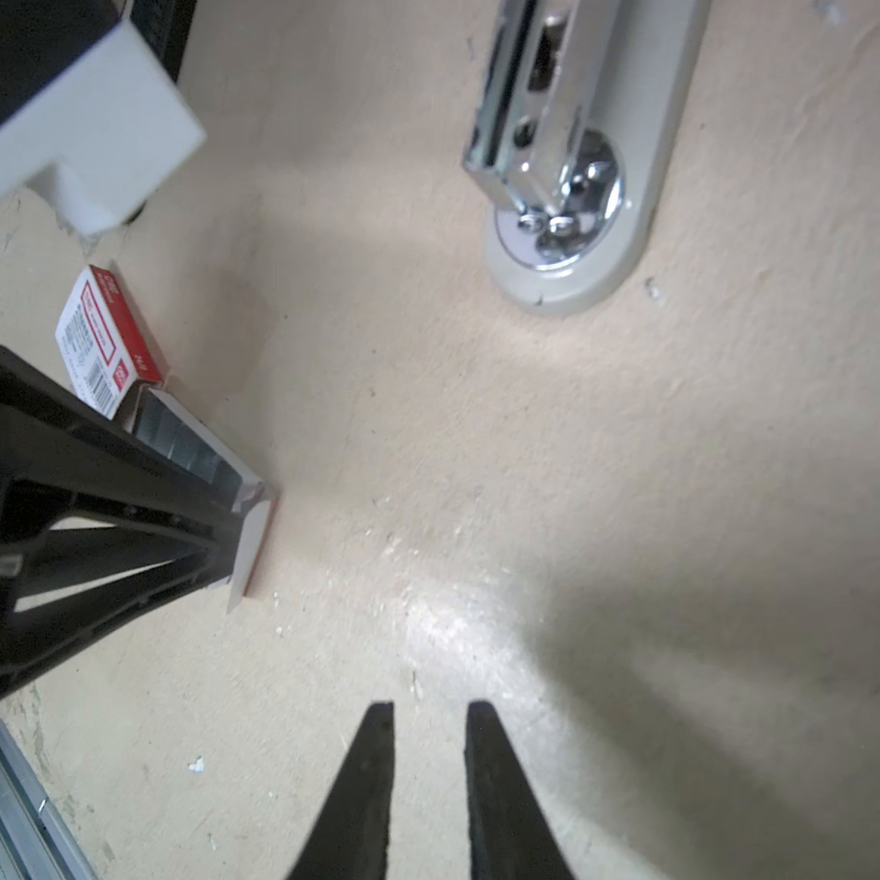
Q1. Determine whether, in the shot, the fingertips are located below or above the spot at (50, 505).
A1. below

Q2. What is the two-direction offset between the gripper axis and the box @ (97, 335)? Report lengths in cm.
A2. left: 13.7 centimetres, up: 3.1 centimetres

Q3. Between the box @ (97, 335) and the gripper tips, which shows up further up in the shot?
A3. the box @ (97, 335)

